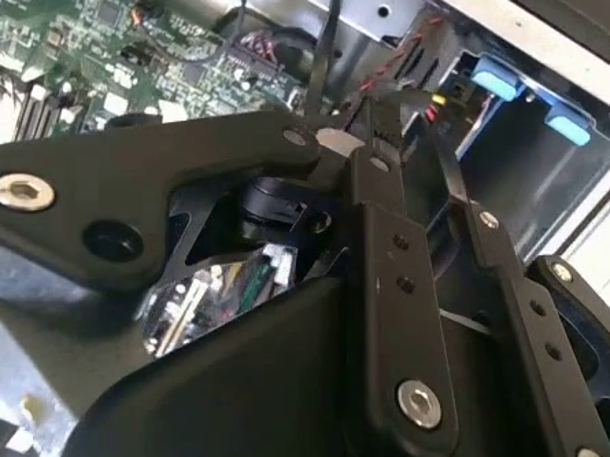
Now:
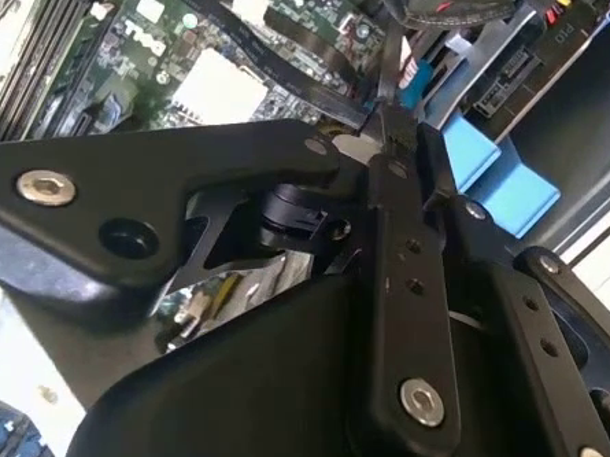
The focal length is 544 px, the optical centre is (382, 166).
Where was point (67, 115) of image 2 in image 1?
hidden
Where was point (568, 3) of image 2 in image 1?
[443, 101]
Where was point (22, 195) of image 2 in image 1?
on the gripper
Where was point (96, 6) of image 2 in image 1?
[64, 111]
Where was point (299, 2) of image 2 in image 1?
[246, 85]
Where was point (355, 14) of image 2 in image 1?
[301, 88]
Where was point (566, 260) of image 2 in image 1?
hidden
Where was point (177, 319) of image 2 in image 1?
hidden
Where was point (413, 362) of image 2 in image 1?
on the gripper
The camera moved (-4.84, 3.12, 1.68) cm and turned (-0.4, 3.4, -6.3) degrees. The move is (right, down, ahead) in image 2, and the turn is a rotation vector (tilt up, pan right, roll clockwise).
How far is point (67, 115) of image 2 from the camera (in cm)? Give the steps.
Same point in image 1: hidden, so can't triangulate
Estimated depth ≈ 33.8 cm
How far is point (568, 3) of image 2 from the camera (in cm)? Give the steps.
Same point in image 1: (443, 101)
Lens distortion: small
Corrected for the turn = (443, 101) rotated by (0.4, -3.4, 6.3) degrees = (418, 103)
Shift in x = 418 − 568 = -150 px
Pixels from centre = 418 − 382 = 36 px
Depth = (focal length × move right − pixels from centre × move ahead) / shift = (544 × (-4.84) − 36 × 1.68) / (-150) = (-2632.96 − 60.48) / (-150) = -2693.44 / (-150) = 18.0 cm
